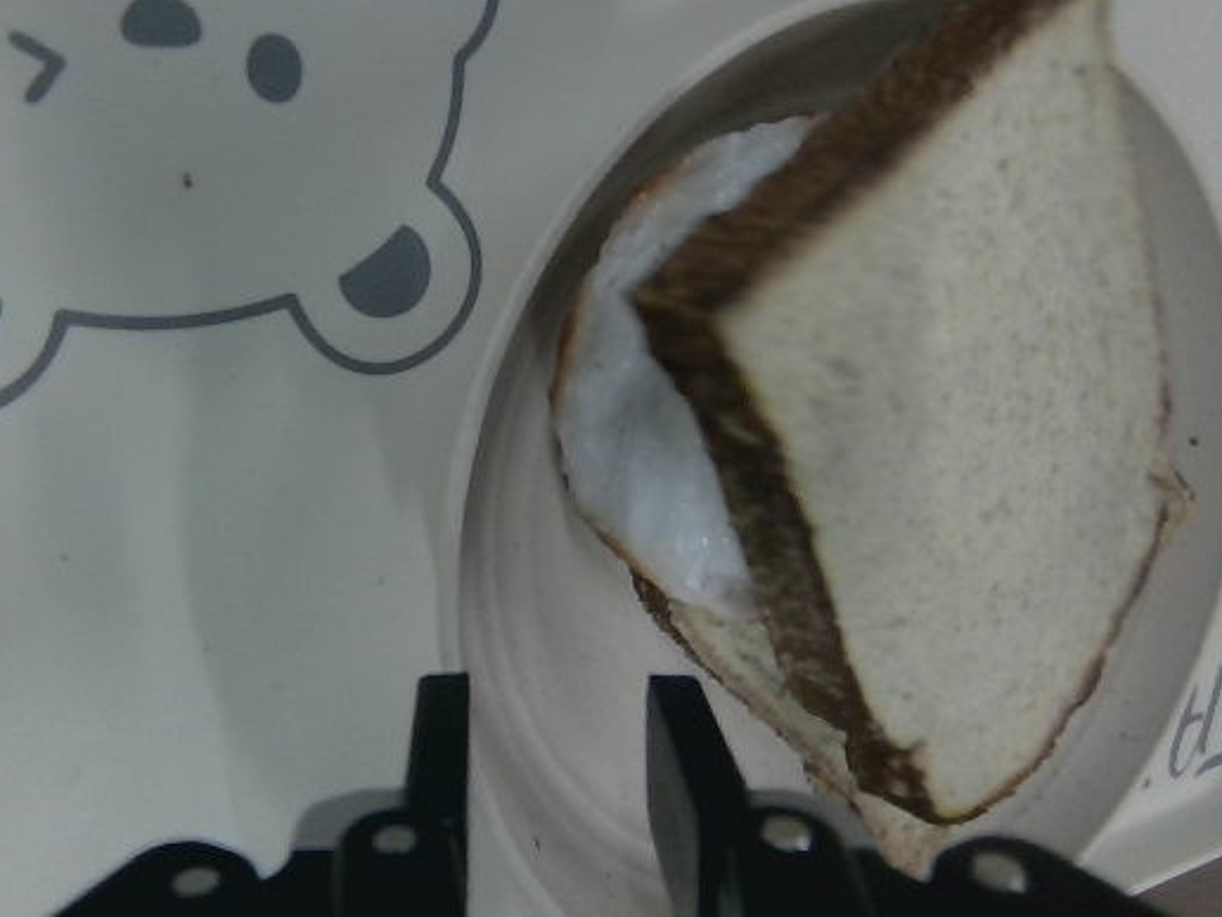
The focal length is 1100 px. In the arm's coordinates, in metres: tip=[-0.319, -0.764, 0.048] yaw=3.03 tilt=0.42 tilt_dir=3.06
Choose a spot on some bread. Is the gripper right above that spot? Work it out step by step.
Bread: at (905, 342)
Where the gripper would land: (469, 669)
Error right in the image ≈ 0.046 m
Error up in the image ≈ 0.058 m
Image right, in the arm's axes = (cos(yaw), sin(yaw)) = (cos(3.03), sin(3.03)) = (-0.994, 0.111)
Image up, in the arm's axes = (-sin(yaw), cos(yaw)) = (-0.111, -0.994)
Move = error right × image right + error up × image up = 0.046 × (-0.994, 0.111) + 0.058 × (-0.111, -0.994) = (-0.052, -0.053) m
Goal = tip + move = (-0.319, -0.764) + (-0.052, -0.053) = (-0.371, -0.817) m
Length of the move = √((-0.052)² + (-0.053)²) = 0.074 m
Lined up (within 0.02 m)? 0.074 ≥ 0.02, so no
